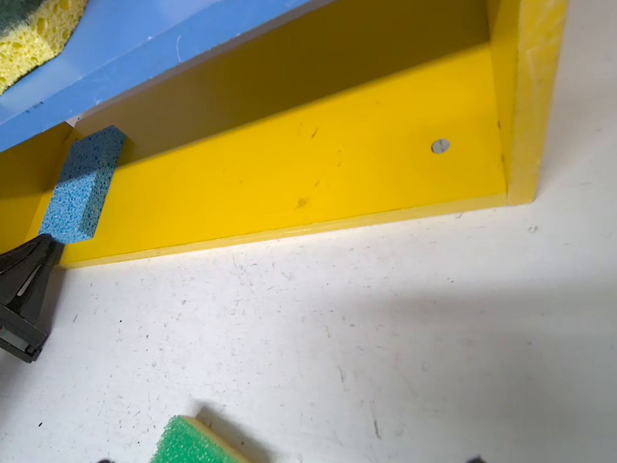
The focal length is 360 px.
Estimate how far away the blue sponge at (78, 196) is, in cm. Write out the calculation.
Physical span ≈ 12.2 cm
Edges: (63, 243), (100, 131)
Apparent span = √((100 − 63)² + (243 − 131)²) = 118 px
Depth = focal length × physical span ÷ apparent span = 360 × 12.2 ÷ 118 = 37.2 cm
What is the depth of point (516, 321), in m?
0.169
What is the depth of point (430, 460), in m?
0.167
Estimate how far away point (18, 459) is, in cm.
30.9
